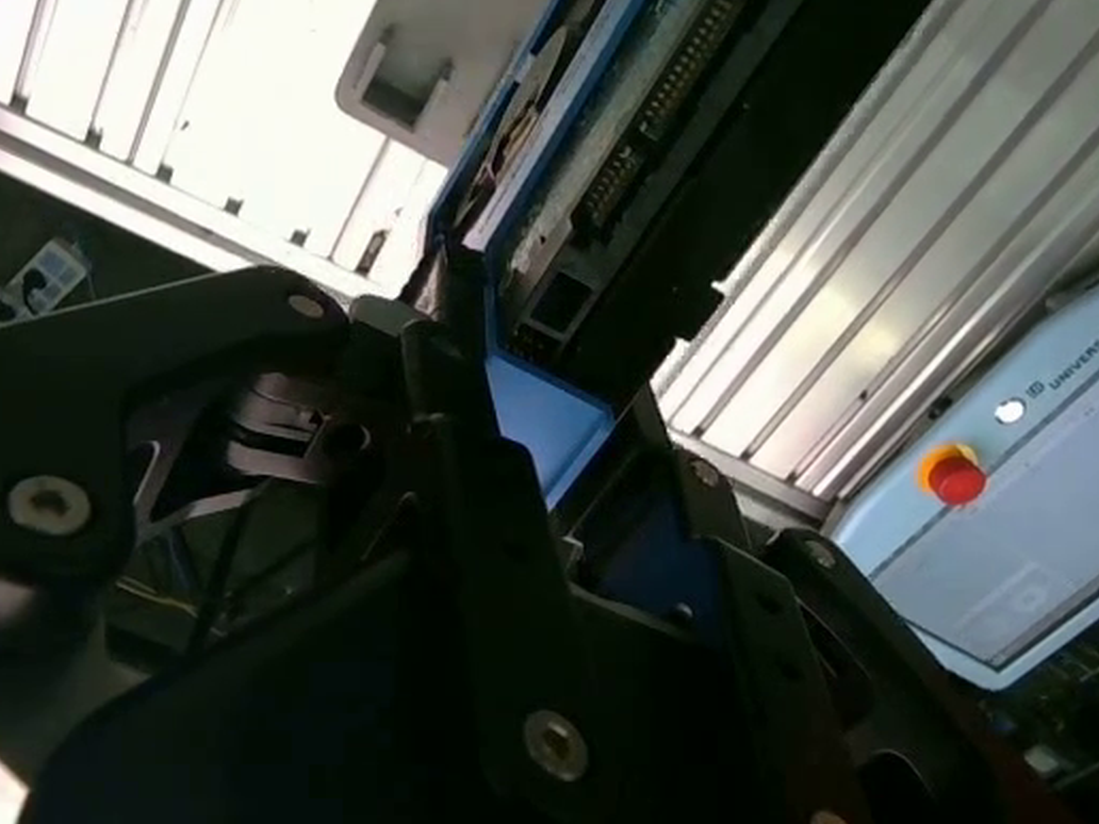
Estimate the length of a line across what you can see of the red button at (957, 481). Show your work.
True size ~ 3.0 cm
Edges: (939, 463), (975, 499)
Size in the image = sqrt((975 - 939)**2 + (499 - 463)**2) = 51 px
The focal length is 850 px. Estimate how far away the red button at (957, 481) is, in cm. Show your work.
Depth = focal length * true size / size in the image = 850 * 3.0 / 51 = 50.0 cm
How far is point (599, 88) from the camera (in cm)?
14.2
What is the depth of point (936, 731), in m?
0.099
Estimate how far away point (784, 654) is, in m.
0.090
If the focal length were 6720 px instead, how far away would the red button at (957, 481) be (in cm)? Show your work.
Depth = focal length * true size / size in the image = 6720 * 3.0 / 51 = 395.3 cm
